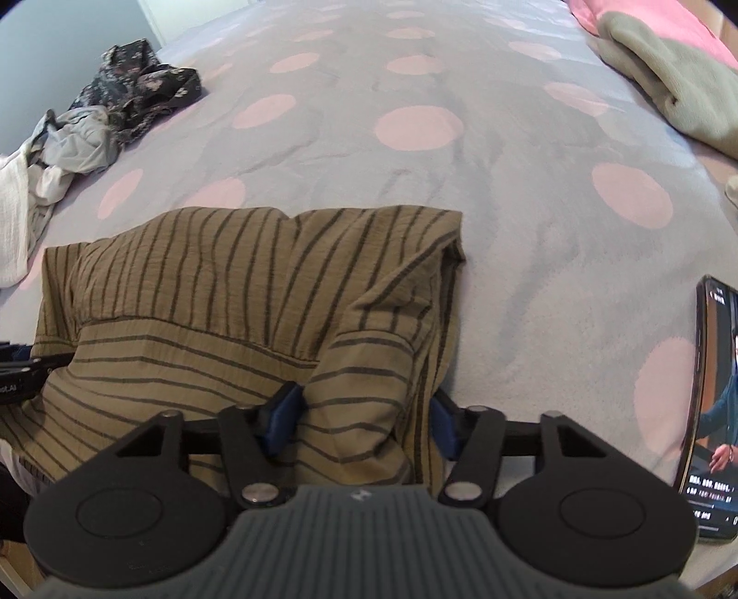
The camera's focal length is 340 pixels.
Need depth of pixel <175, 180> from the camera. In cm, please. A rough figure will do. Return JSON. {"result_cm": 28}
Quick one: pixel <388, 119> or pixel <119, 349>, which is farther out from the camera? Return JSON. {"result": "pixel <388, 119>"}
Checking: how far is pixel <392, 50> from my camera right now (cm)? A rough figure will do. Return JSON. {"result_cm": 35}
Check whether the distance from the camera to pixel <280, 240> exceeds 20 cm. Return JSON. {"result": false}
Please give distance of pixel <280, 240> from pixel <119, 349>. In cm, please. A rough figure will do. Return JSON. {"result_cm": 10}
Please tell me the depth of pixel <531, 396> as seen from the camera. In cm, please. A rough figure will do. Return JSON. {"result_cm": 14}
